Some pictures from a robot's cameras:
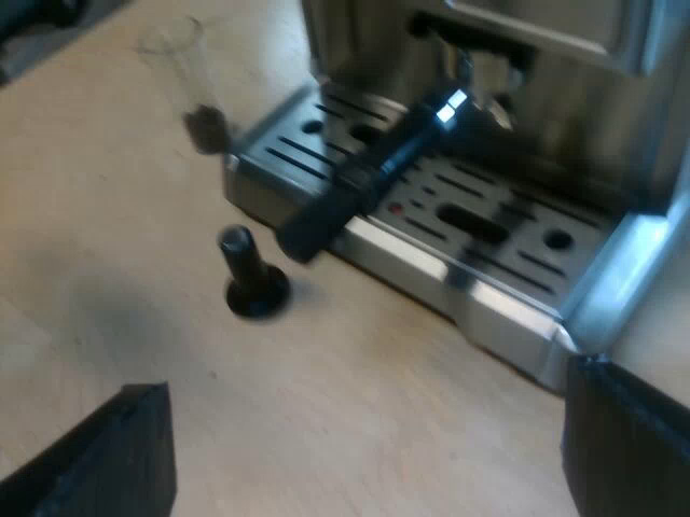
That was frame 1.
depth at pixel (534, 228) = 449 mm
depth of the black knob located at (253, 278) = 482 mm
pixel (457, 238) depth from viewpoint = 452 mm
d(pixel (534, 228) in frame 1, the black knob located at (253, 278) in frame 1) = 201 mm
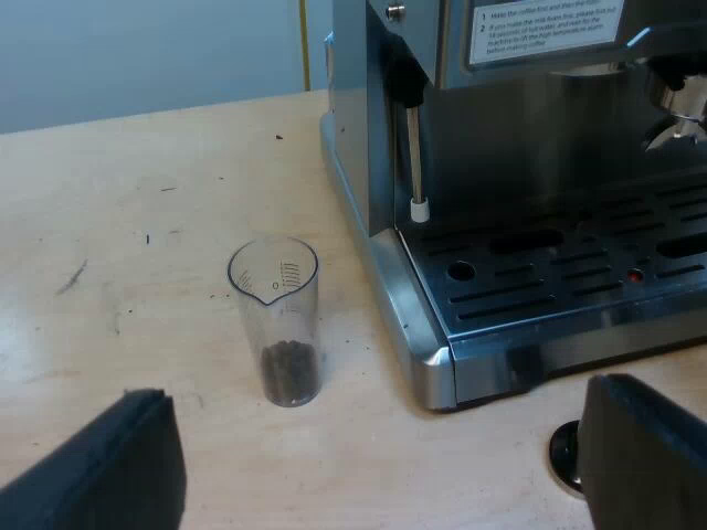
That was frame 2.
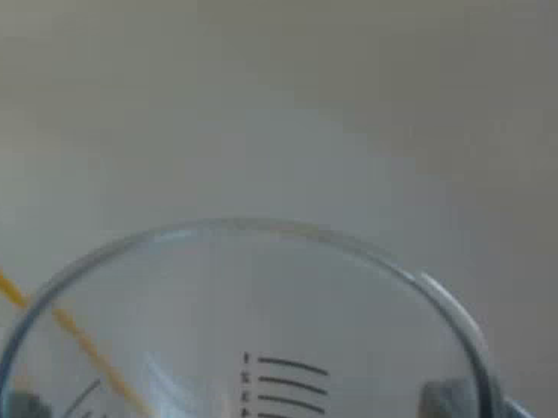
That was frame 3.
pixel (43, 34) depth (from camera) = 913 mm
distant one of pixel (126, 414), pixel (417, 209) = Pixel (417, 209)
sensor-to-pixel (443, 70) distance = 1166 mm
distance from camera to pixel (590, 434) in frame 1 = 100 mm
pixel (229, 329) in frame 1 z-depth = 499 mm
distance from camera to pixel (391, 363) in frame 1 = 461 mm
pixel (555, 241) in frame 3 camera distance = 1341 mm
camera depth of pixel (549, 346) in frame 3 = 1398 mm
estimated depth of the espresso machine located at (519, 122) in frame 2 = 455 mm
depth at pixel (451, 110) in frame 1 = 377 mm
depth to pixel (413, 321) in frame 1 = 481 mm
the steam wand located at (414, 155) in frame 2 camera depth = 425 mm
